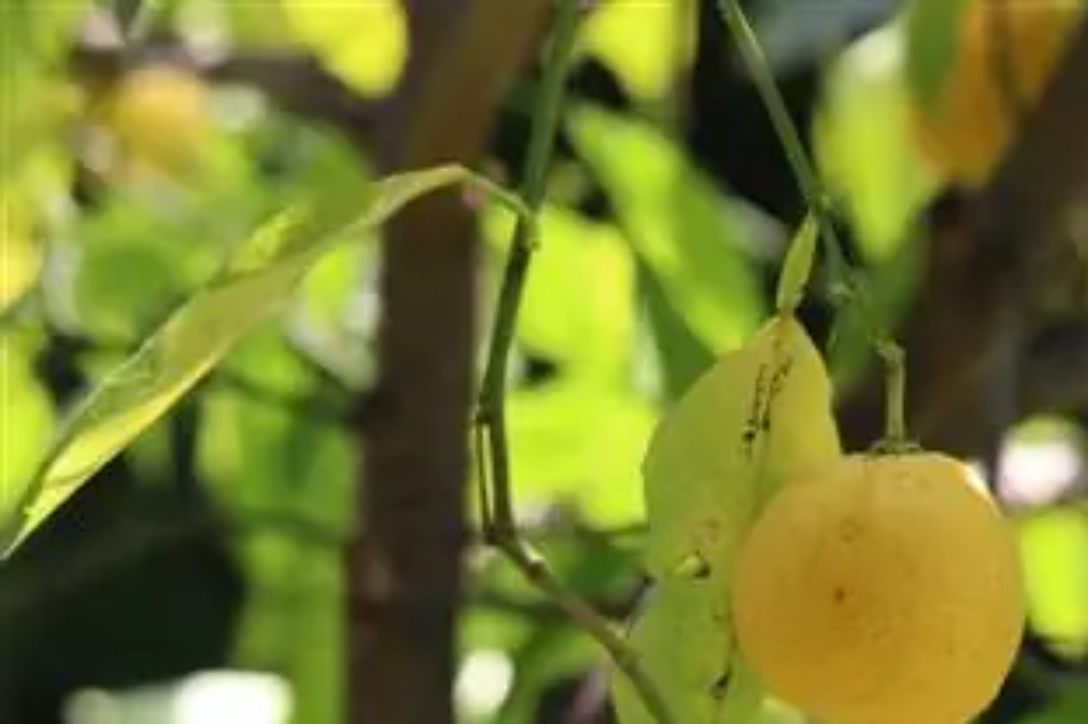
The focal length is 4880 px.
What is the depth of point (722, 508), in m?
0.91
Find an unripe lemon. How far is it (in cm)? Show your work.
Location: (883, 596)
Endpoints: (750, 533), (1012, 655)
Apparent size = sqrt((1012 - 750)^2 + (655 - 533)^2) = 289 px
Physical size ≈ 5.3 cm
Distance from the camera = focal length * physical size / apparent size = 4880 * 5.3 / 289 = 89.5 cm
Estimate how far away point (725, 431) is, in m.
0.91
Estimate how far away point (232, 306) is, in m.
0.82
